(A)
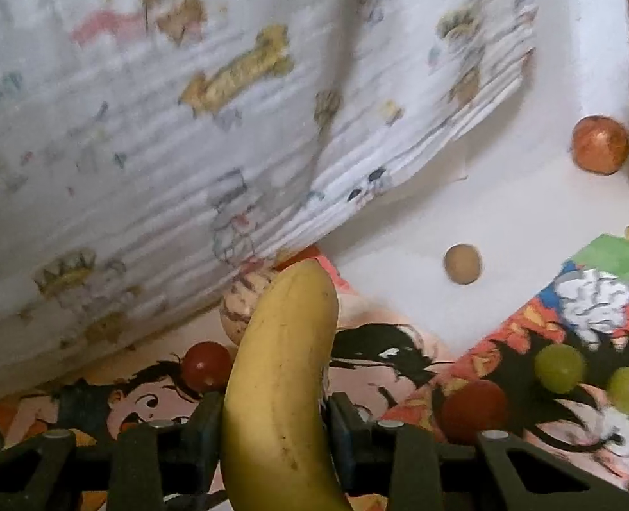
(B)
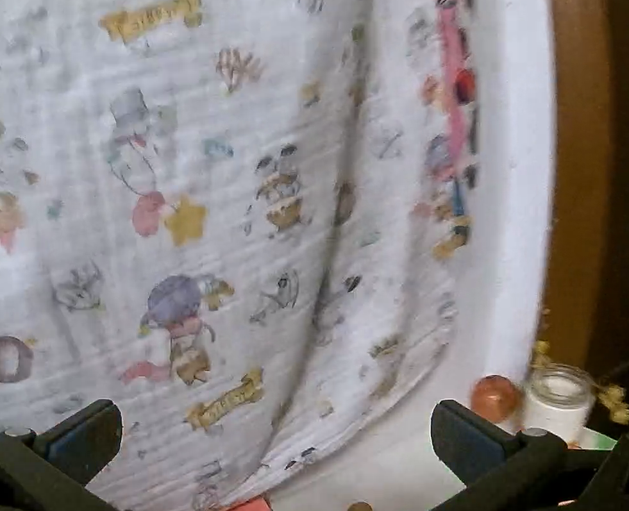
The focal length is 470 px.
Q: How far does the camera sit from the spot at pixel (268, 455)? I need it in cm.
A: About 41.5 cm
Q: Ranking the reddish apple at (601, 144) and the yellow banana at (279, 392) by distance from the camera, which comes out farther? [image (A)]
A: The reddish apple
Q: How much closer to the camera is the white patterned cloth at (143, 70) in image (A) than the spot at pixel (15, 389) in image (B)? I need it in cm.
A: 4.1 cm
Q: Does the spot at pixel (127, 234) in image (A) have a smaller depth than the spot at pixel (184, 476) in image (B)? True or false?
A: True
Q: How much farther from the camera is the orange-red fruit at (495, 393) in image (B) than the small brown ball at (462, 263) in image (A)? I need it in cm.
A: 25.3 cm
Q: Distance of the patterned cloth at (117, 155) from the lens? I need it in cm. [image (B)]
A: About 27.7 cm
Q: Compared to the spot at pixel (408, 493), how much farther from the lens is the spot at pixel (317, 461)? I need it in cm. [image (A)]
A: About 3.8 cm
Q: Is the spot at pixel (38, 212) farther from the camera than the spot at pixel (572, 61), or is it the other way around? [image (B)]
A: The spot at pixel (572, 61)
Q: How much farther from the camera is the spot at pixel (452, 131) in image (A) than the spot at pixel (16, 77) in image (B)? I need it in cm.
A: 11.1 cm
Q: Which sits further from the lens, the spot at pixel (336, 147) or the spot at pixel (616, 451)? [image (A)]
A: The spot at pixel (336, 147)
